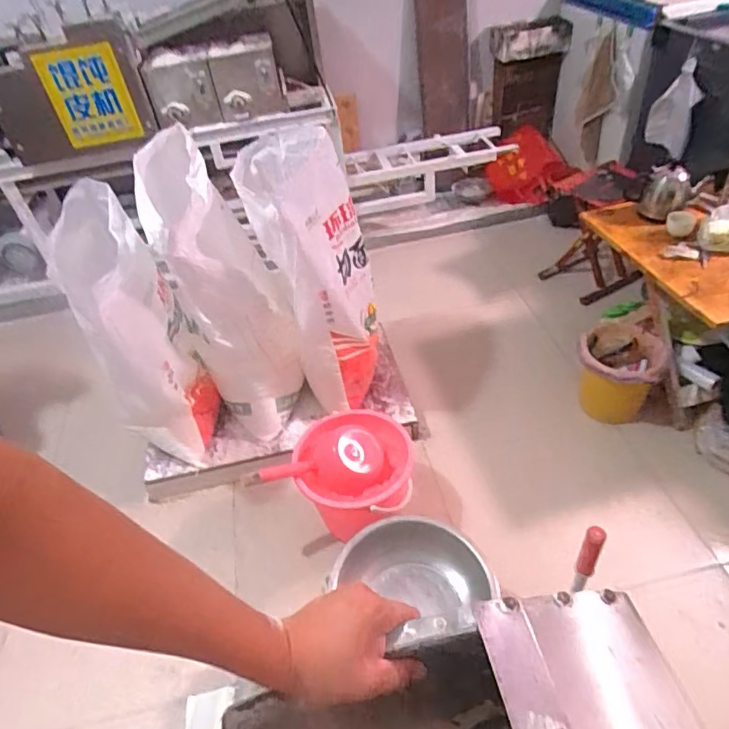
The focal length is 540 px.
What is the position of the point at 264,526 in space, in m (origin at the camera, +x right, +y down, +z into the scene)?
(-0.299, 0.487, 1.621)

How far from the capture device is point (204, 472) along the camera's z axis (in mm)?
1653

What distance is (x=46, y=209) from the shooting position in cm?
235.5

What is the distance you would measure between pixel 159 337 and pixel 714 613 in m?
1.52

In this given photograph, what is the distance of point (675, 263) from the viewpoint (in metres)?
1.55

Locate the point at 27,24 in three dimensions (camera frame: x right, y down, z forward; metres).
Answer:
(-1.170, -1.179, 1.876)

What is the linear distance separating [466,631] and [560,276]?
227.8 cm

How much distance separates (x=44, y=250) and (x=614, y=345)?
230.5cm

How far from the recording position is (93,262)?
127.4 centimetres

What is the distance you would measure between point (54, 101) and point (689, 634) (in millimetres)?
2509

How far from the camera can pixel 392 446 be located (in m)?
1.42

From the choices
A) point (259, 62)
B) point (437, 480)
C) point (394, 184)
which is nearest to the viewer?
point (437, 480)

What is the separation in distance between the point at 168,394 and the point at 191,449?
0.845ft

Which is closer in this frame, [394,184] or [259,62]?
[259,62]

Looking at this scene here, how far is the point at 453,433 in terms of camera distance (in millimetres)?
1814

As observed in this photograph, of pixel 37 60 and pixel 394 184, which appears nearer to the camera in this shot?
pixel 37 60

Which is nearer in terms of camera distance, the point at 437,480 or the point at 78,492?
the point at 78,492

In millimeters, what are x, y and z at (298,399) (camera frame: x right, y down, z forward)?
(-208, 111, 1712)

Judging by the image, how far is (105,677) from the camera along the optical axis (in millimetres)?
1320

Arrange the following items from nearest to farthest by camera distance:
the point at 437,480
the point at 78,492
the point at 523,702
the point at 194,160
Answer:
the point at 78,492, the point at 523,702, the point at 194,160, the point at 437,480

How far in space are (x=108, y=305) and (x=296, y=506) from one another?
2.564 ft

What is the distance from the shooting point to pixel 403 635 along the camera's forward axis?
0.47 metres

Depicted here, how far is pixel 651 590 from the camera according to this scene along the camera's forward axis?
1362 mm
